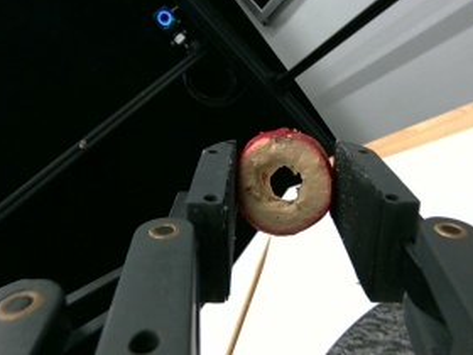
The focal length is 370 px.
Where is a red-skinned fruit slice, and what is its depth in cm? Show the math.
Position in the image: (282, 147)
Opposite edges: (284, 129), (284, 234)
Apparent span = 234 − 129 = 105 px
Actual span ≈ 3.0 cm
Depth = focal length × actual span / apparent span = 370 × 3.0 / 105 = 10.6 cm
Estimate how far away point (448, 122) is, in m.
0.44
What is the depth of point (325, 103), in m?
1.79
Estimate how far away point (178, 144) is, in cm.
139.9
